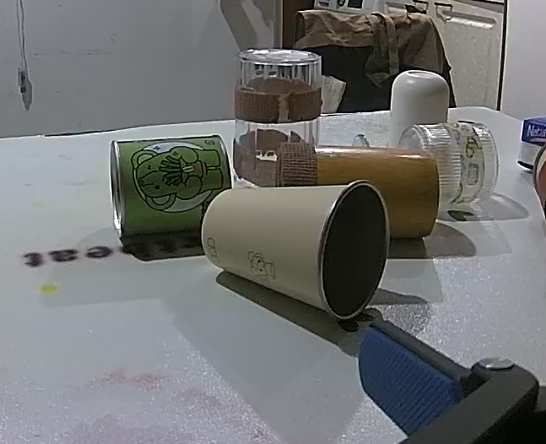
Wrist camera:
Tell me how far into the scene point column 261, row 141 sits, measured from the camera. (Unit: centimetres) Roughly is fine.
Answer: 52 centimeters.
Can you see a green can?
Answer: Yes.
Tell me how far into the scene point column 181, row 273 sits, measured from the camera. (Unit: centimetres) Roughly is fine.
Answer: 43 centimeters.
